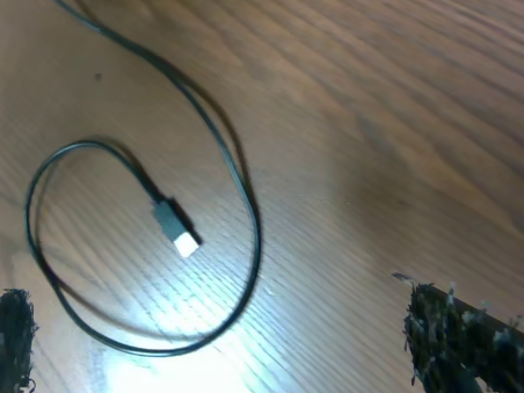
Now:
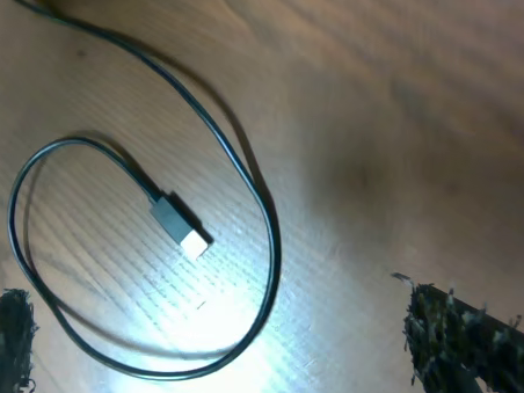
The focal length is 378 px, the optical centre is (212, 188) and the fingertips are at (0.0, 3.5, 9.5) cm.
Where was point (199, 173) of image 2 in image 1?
[195, 184]
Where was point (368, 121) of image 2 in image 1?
[336, 146]
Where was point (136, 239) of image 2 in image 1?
[136, 238]
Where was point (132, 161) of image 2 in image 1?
[139, 167]
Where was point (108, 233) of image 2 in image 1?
[111, 232]
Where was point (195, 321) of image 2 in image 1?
[183, 311]
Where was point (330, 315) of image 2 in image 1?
[300, 308]
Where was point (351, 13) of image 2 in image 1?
[327, 60]
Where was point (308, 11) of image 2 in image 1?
[293, 56]
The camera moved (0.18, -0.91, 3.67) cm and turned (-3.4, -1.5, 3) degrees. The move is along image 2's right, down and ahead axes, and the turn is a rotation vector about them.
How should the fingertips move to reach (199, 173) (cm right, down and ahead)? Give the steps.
Match in image 1: (195, 184)
Lens distortion: small
With the camera's turn undone = (195, 184) rotated by (3.4, 1.5, -3) degrees = (204, 162)
Disparity in y = 162 - 173 = -11 px
Pixels from centre = 162 - 188 = -26 px
Depth = (focal length × move down - pixels from centre × move ahead) / disparity = (378 × (-0.91) - (-26) × 3.67) / (-11) = (-343.98 - (-95.42)) / (-11) = -248.56 / (-11) = 22.6 cm
Right of the camera = (x - centre x) × depth / focal length = (199 - 212) × 22.6 / 378 = -0.8 cm
Down from the camera = (y - centre y) × depth / focal length = (173 - 188) × 22.6 / 378 = -0.9 cm
Offset = (right, down, depth) - fingertips = (-0.8, -0.9, 22.6) - (0.0, 3.5, 9.5) = (-0.8, -4.4, 13.1) cm
Is that point where the fingertips would close? no
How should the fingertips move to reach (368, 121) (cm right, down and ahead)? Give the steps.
Match in image 1: (336, 146)
Lens distortion: small
With the camera's turn undone = (336, 146) rotated by (3.4, 1.5, -3) degrees = (345, 116)
Disparity in x = 345 - 368 = -23 px
Pixels from centre = 345 - 212 = 133 px
Depth = (focal length × move right - pixels from centre × move ahead) / disparity = (378 × 0.18 - 133 × 3.67) / (-23) = (68.04 - 488.11) / (-23) = -420.07 / (-23) = 18.3 cm
Right of the camera = (x - centre x) × depth / focal length = (368 - 212) × 18.3 / 378 = 7.6 cm
Down from the camera = (y - centre y) × depth / focal length = (121 - 188) × 18.3 / 378 = -3.2 cm
Offset = (right, down, depth) - fingertips = (7.6, -3.2, 18.3) - (0.0, 3.5, 9.5) = (7.6, -6.7, 8.8) cm
Is that point where the fingertips would close? no
